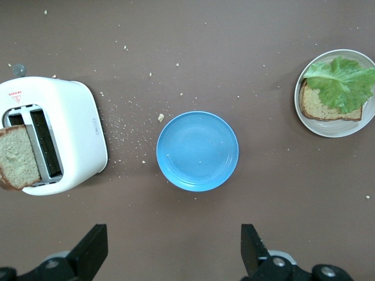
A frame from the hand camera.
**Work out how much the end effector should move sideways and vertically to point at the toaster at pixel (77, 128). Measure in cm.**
21.1 centimeters to the left, 6.5 centimeters up

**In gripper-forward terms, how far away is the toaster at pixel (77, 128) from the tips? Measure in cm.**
roughly 28.6 centimeters

